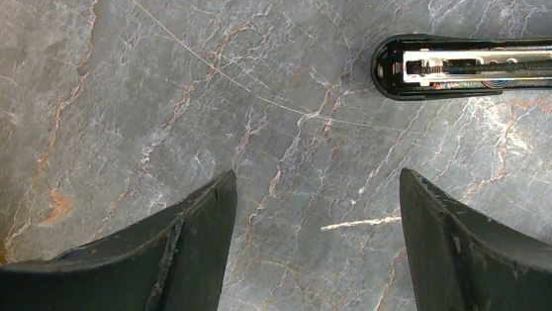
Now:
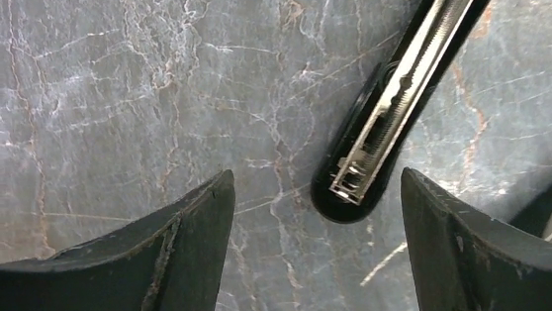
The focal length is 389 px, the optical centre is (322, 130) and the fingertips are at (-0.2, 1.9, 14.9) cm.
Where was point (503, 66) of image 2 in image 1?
[543, 145]
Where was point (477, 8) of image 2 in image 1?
out of view
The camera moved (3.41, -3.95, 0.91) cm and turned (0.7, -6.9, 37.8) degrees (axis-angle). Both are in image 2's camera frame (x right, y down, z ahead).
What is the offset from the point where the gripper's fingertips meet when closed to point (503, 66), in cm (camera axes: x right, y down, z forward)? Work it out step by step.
Match in image 1: (543, 145)
Lens distortion: small
Corrected for the turn = (543, 145) rotated by (-0.7, 6.9, -37.8) degrees = (566, -14)
Shift in y = -14 − 66 = -80 px
Pixels from centre = -14 − 130 = -144 px
Depth = (focal length × move down − pixels from centre × move ahead) / shift = (389 × (-3.95) − (-144) × 0.91) / (-80) = (-1536.55 − (-131.04)) / (-80) = -1405.51 / (-80) = 17.6 cm
Right of the camera = (x − centre x) × depth / focal length = (503 − 322) × 17.6 / 389 = 8.2 cm
Down from the camera = (y − centre y) × depth / focal length = (66 − 130) × 17.6 / 389 = -2.9 cm
From the fingertips = (right, down, depth) − fingertips = (8.2, -2.9, 17.6) − (-0.2, 1.9, 14.9) = (8.4, -4.8, 2.7) cm
Is that point where the fingertips would close? no
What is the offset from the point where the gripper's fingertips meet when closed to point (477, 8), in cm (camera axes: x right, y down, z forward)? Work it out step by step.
Match in image 1: out of view, so can't triangulate
Depth ≈ 15.9 cm
Right of the camera = (x − centre x) × depth / focal length = (477 − 322) × 15.9 / 389 = 6.3 cm
Down from the camera = (y − centre y) × depth / focal length = (8 − 130) × 15.9 / 389 = -5.0 cm
From the fingertips = (right, down, depth) − fingertips = (6.3, -5.0, 15.9) − (-0.2, 1.9, 14.9) = (6.5, -6.9, 1.0) cm
Is that point where the fingertips would close? no
